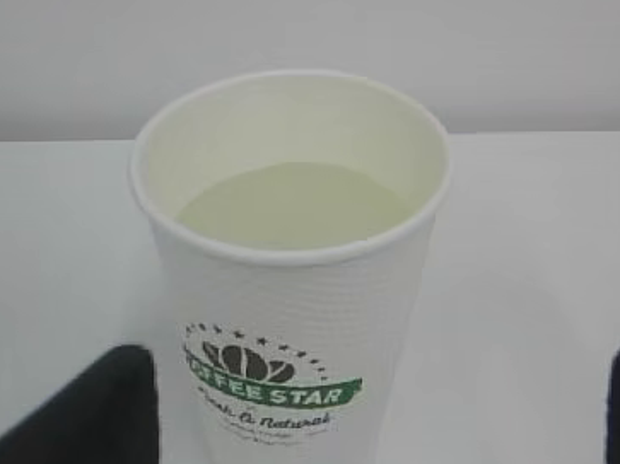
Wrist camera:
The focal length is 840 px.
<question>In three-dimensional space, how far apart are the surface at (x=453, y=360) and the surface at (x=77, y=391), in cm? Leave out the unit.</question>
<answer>23.0</answer>
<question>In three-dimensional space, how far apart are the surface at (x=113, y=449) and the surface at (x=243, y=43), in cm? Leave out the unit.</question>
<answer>35.0</answer>
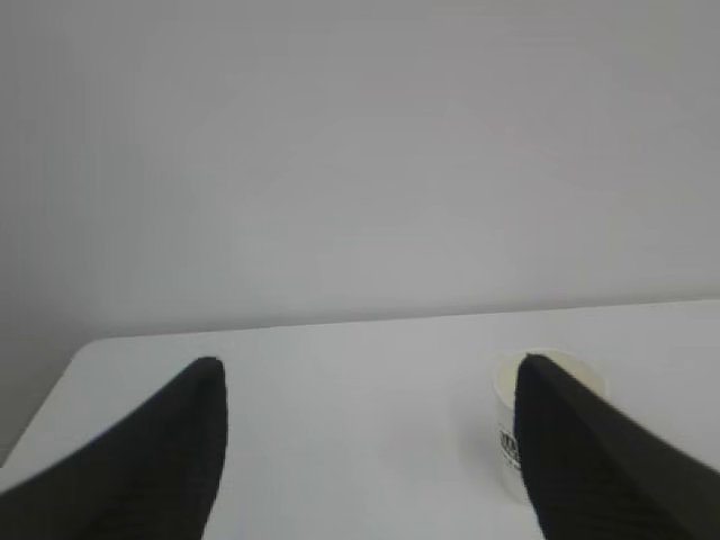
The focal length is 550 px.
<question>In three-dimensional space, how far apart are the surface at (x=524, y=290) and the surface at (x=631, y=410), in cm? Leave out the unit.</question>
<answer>20.8</answer>
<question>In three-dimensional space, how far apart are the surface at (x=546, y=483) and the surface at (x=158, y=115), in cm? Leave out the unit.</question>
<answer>58.3</answer>
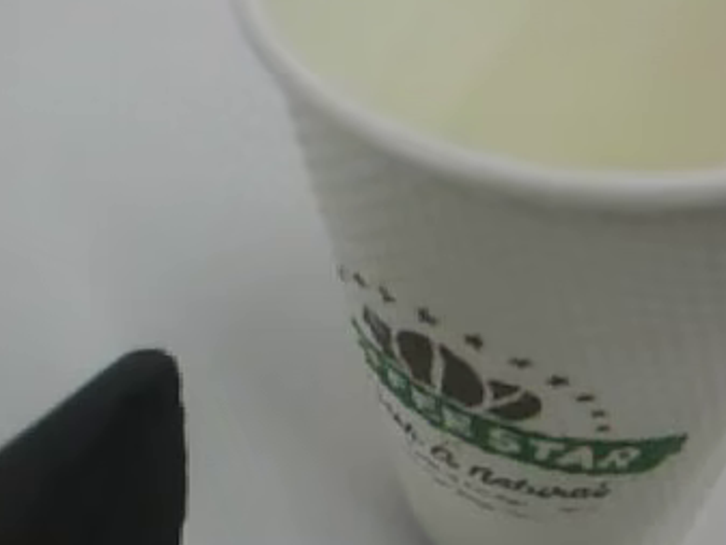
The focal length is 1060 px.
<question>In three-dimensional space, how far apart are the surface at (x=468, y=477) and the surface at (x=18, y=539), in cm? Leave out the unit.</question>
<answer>8.1</answer>
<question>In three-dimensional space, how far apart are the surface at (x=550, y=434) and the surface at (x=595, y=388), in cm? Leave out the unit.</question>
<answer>1.3</answer>
